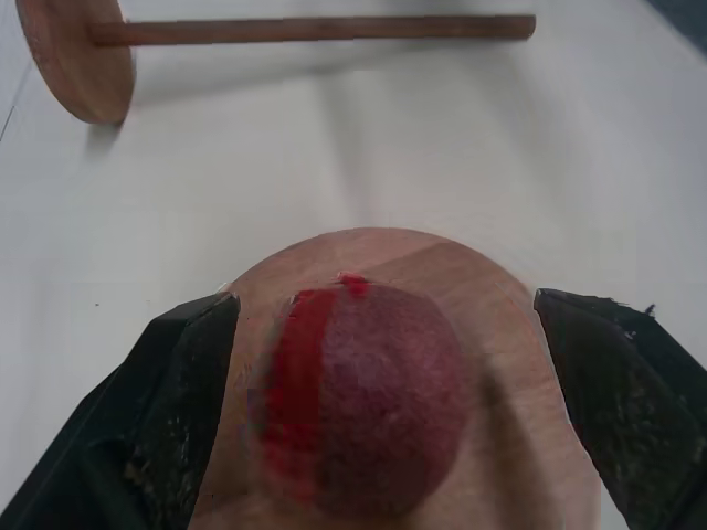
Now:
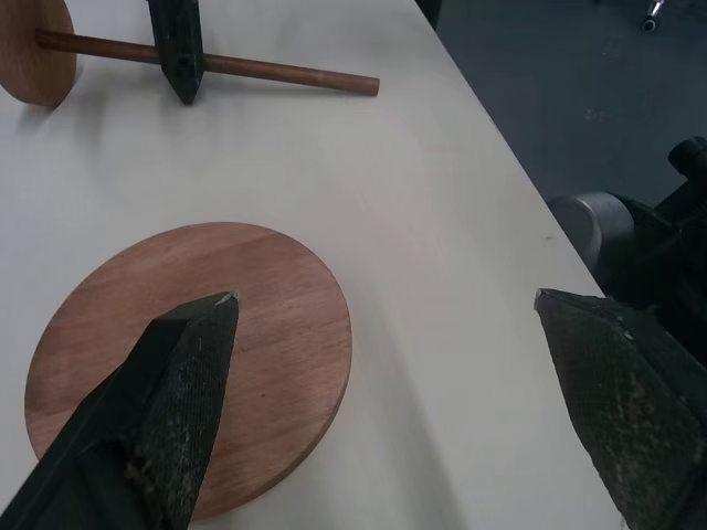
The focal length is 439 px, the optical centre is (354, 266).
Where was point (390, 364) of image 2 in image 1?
hidden
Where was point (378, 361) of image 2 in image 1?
hidden
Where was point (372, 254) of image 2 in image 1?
[578, 263]
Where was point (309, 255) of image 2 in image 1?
[499, 271]
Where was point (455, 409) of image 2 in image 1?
out of view
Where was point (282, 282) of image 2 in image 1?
[468, 312]
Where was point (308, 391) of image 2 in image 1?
[543, 484]
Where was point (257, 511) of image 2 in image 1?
out of view
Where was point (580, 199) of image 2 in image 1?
out of view
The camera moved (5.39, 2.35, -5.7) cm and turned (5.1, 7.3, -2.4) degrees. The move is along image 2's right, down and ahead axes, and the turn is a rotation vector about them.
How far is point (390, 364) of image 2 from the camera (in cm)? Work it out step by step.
Match in image 1: hidden, so can't triangulate
Depth by eye ≈ 19.5 cm
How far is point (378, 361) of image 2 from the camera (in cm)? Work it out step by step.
Match in image 1: hidden, so can't triangulate
Depth by eye ≈ 19.6 cm
